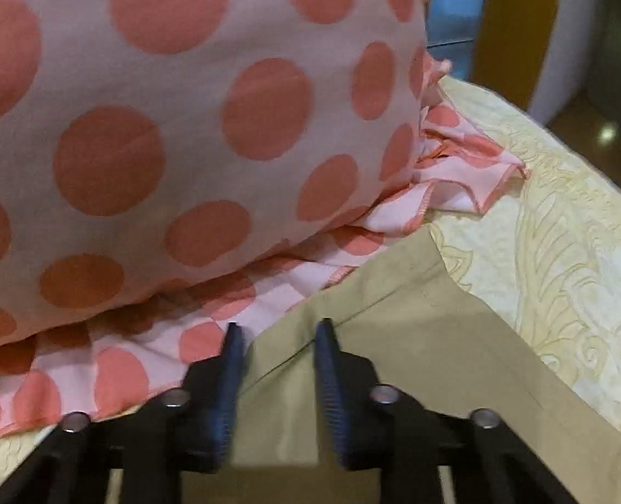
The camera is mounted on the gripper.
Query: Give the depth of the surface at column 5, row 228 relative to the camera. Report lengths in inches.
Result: 2.4 inches.
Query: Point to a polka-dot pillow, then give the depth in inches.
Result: column 115, row 109, 2.5 inches
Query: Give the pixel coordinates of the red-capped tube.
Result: Can't see any red-capped tube.
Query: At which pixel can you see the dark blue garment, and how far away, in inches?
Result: Not visible.
